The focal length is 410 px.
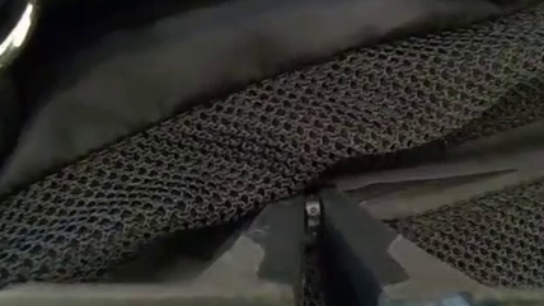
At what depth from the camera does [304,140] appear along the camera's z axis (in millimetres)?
96

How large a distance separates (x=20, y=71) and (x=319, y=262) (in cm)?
8.5

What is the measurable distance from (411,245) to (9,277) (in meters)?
0.08

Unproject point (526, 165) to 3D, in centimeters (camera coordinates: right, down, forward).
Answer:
(7.2, 0.4, 11.6)

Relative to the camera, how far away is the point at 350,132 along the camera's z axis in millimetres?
98

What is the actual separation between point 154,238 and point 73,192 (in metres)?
0.02

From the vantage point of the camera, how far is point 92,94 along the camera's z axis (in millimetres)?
95

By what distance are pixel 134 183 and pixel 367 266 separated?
55 mm

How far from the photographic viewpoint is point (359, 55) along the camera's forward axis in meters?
0.10

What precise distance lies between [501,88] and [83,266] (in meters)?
0.11

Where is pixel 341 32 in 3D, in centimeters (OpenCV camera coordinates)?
(1.7, -3.0, 10.0)

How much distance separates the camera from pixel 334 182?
0.342 feet

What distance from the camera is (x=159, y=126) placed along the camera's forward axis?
95mm

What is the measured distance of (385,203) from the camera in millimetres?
110

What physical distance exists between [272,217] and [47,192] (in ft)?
0.17

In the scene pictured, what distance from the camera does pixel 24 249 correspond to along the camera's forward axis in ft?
0.29

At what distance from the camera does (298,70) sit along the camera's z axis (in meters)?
0.10

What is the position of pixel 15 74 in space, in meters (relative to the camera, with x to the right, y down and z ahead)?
(-0.062, -0.019, 0.098)
